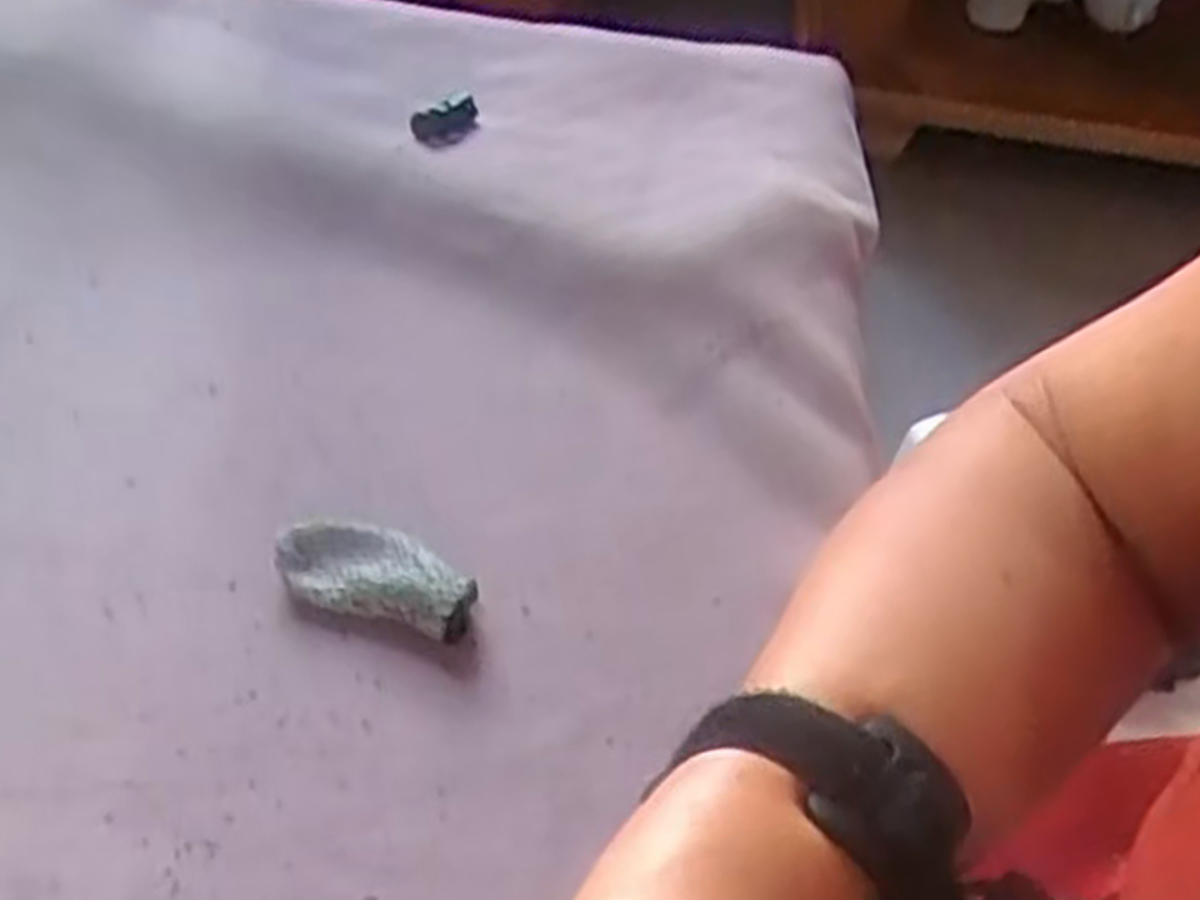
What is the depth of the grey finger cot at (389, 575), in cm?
38.4
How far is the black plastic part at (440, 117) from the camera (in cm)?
51.1
